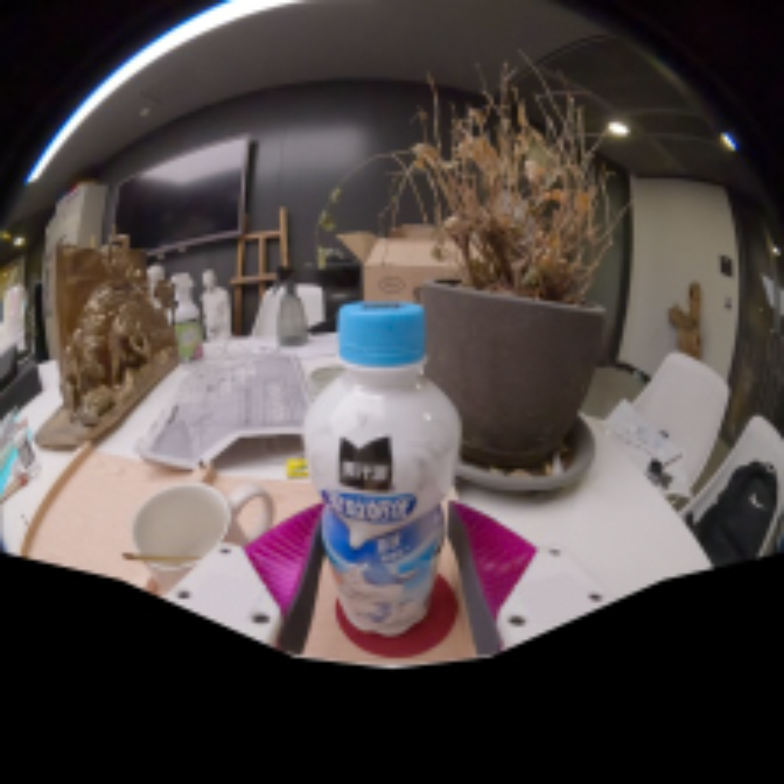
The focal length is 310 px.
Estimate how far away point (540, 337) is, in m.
0.243
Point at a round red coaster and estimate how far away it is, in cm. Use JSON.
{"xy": [442, 614], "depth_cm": 17.8}
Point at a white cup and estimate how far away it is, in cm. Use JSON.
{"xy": [183, 519], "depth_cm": 18.4}
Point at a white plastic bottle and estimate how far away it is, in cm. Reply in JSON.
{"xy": [383, 442], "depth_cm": 9.3}
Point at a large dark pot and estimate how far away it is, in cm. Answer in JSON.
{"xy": [519, 372], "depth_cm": 26.2}
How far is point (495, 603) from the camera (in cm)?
7.1
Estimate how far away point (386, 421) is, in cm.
9.5
